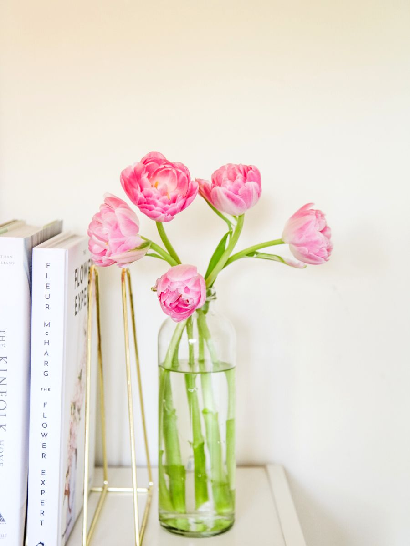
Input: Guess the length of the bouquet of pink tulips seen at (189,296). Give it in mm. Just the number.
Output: 350
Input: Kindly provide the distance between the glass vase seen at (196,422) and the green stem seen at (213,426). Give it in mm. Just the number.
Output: 19
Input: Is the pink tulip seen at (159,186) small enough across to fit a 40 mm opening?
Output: no
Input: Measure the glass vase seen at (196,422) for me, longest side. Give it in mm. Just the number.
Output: 252
